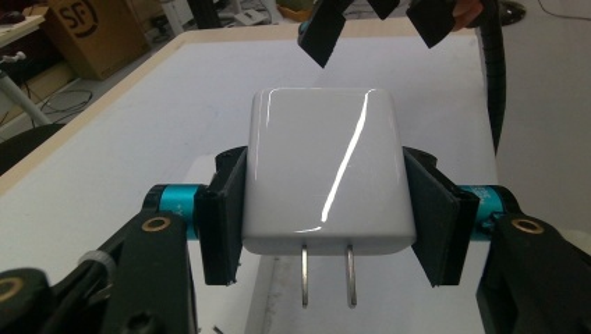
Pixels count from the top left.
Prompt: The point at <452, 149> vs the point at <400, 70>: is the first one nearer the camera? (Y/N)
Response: Y

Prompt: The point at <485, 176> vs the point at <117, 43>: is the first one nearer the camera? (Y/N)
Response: Y

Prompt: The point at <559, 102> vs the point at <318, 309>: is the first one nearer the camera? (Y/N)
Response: N

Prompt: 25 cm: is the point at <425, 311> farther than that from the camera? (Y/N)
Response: N

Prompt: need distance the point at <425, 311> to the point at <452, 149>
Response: 14.9 cm

